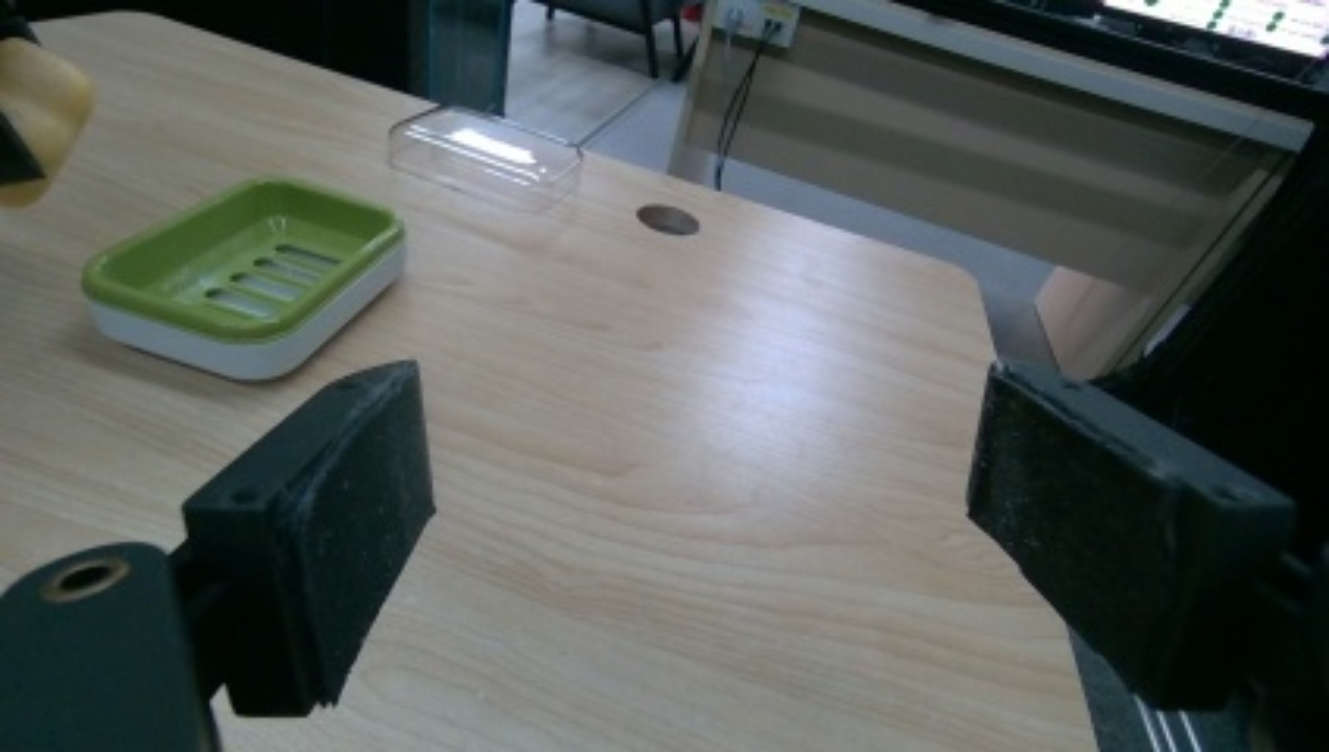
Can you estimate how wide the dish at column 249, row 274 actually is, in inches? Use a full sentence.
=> The dish at column 249, row 274 is approximately 5.4 in in width.
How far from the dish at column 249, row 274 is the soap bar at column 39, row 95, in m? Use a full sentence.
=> distance from the soap bar at column 39, row 95 to the dish at column 249, row 274 is roughly 0.108 m
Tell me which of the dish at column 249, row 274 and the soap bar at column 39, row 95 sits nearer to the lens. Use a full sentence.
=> The dish at column 249, row 274 and the soap bar at column 39, row 95 differ in depth, and the closer of them is the soap bar.
